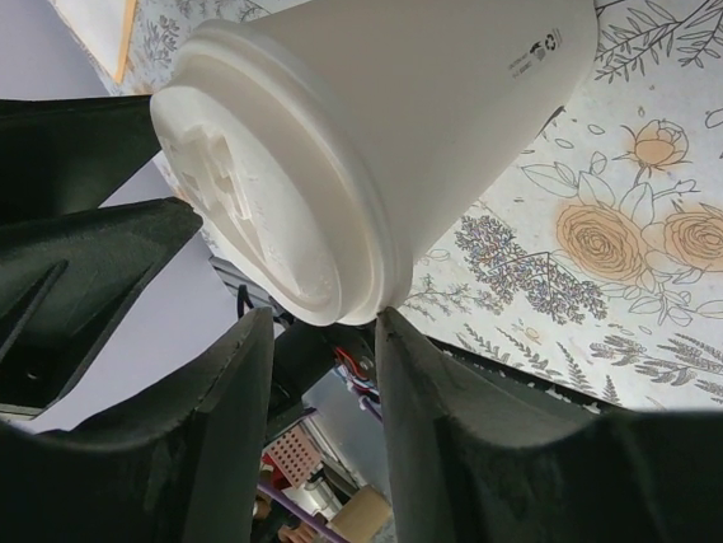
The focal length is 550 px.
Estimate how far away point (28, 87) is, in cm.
66.8
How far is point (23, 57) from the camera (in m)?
0.662
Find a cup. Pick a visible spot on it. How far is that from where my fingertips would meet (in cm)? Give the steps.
Where the fingertips would meet: at (323, 312), depth: about 14.9 cm
Cup: at (350, 109), depth: about 11.8 cm
Forward = object depth - fingertip depth = 11.8 - 14.9 = -3.1 cm
Right of the fingertips: about 0.6 cm
Down from the fingertips: about -4.7 cm
Straight-line distance = sqrt(forward^2 + right^2 + down^2) = sqrt((-3.1)^2 + 0.6^2 + (-4.7)^2) = 5.7 cm
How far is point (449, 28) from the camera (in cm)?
13.9
